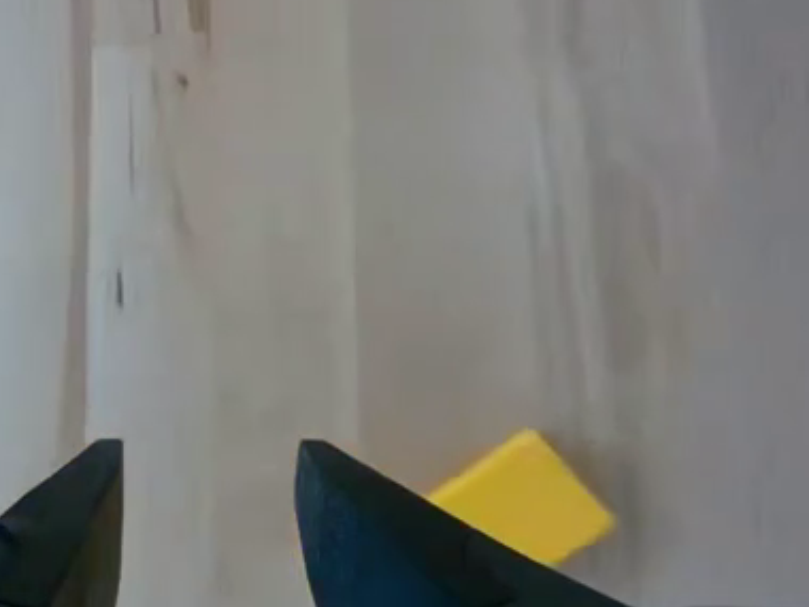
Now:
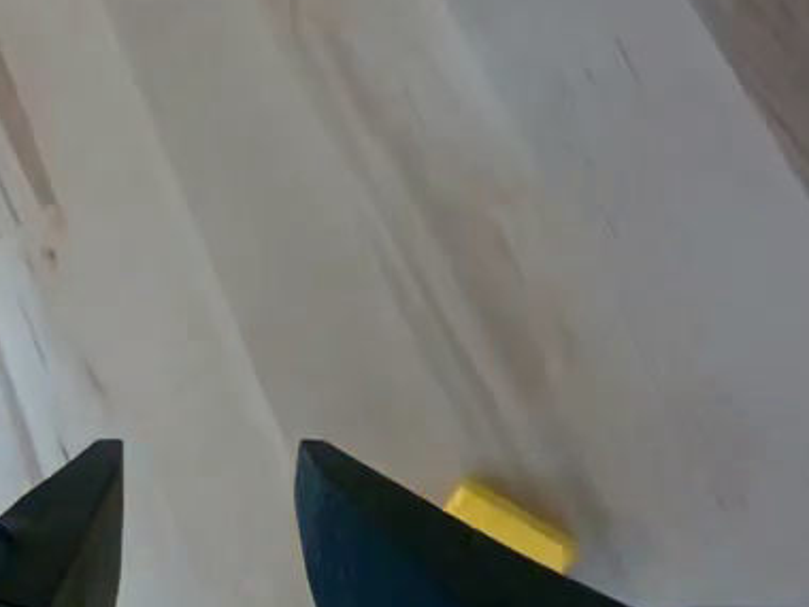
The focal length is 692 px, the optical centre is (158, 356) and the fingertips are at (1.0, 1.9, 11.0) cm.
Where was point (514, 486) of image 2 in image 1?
[570, 447]
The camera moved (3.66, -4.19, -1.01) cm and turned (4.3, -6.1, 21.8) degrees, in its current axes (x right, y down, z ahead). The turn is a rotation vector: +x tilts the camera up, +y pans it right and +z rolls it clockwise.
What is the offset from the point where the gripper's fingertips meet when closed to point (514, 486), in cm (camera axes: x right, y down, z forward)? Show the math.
In image 1: (570, 447)
Lens distortion: small
Corrected for the turn = (570, 447) rotated by (-4.3, 6.1, -21.8) degrees = (693, 320)
Shift in x = 693 − 514 = 179 px
Pixels from centre = 693 − 158 = 535 px
Depth = (focal length × move right − pixels from centre × move ahead) ÷ shift = (692 × 3.66 − 535 × (-1.01)) ÷ 179 = (2532.72 − (-540.35)) ÷ 179 = 3073.07 ÷ 179 = 17.2 cm
Right of the camera = (x − centre x) × depth ÷ focal length = (514 − 158) × 17.2 ÷ 692 = 8.8 cm
Down from the camera = (y − centre y) × depth ÷ focal length = (486 − 356) × 17.2 ÷ 692 = 3.2 cm
From the fingertips = (right, down, depth) − fingertips = (8.8, 3.2, 17.2) − (1.0, 1.9, 11.0) = (7.8, 1.3, 6.2) cm
Between the fingers? no
